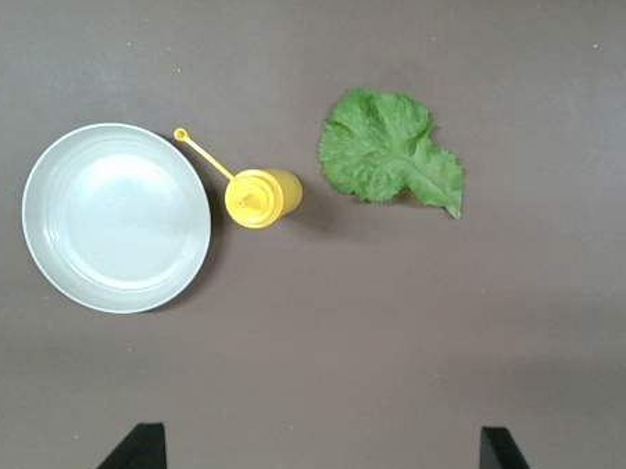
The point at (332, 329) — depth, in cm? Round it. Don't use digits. fifty-nine centimetres
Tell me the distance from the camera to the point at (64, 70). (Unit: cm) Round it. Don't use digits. fifty-nine centimetres
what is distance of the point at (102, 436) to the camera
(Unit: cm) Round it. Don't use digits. sixty-four centimetres
